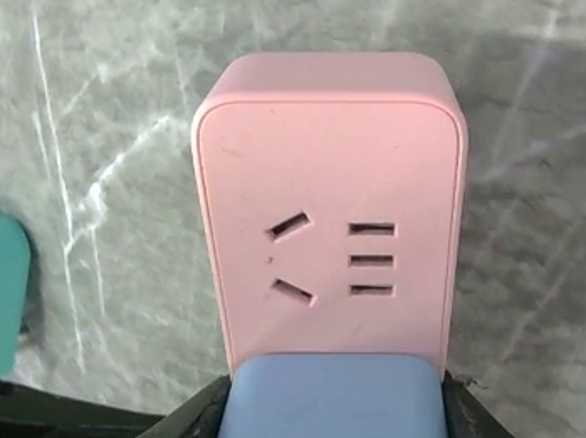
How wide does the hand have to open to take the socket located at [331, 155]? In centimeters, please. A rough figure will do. 4 cm
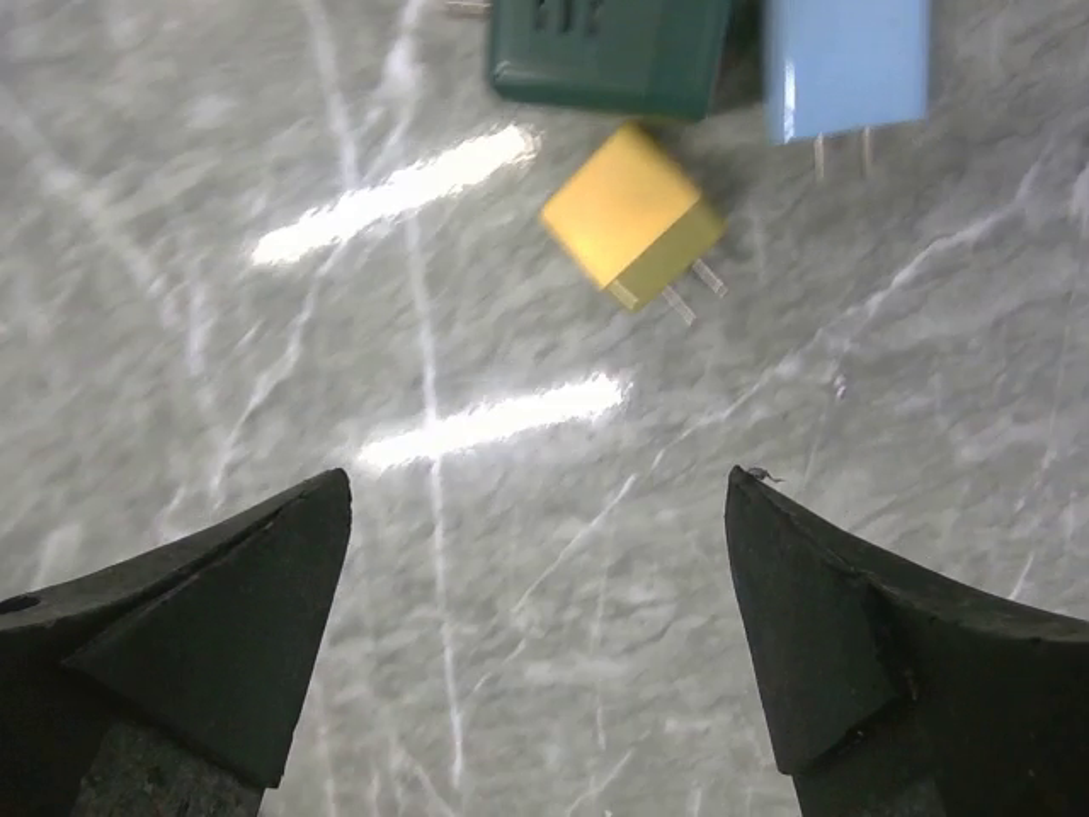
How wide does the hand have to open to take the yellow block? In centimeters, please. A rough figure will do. 4 cm
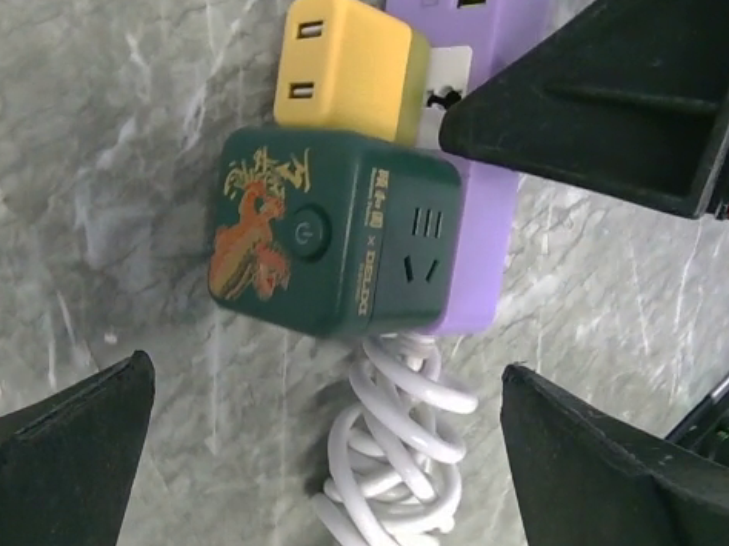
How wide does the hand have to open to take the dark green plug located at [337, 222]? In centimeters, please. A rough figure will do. 7 cm
